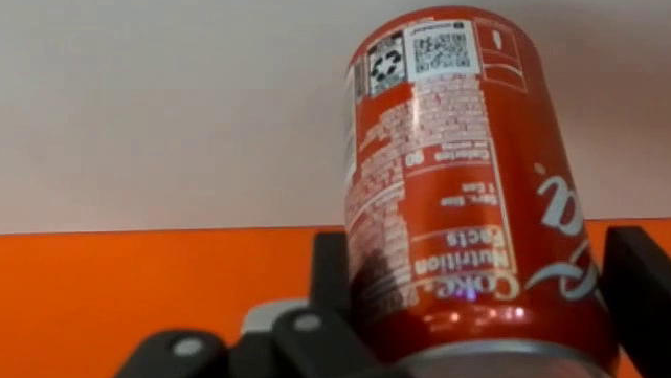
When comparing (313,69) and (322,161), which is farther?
(322,161)

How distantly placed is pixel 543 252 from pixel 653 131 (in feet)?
0.551

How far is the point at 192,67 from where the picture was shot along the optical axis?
268 mm

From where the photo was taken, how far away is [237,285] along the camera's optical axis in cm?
38.7

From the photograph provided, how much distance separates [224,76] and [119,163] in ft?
0.296

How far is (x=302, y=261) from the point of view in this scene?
1.273ft

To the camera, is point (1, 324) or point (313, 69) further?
point (1, 324)

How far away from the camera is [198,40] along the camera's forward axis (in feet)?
0.832

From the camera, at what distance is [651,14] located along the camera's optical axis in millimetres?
234

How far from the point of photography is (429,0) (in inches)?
9.10

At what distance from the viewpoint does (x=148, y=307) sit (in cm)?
38.8

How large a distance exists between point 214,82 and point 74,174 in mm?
109

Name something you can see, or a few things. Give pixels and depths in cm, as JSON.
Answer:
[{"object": "can", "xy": [460, 176], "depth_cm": 16.4}]

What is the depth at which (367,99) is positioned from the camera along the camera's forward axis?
0.648 feet

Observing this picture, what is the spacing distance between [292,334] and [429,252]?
0.140ft

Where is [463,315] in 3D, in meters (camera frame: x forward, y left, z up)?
(0.144, -0.024, -0.024)

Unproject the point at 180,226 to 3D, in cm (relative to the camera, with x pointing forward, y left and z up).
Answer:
(40.3, 8.1, -2.0)

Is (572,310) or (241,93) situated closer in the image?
(572,310)
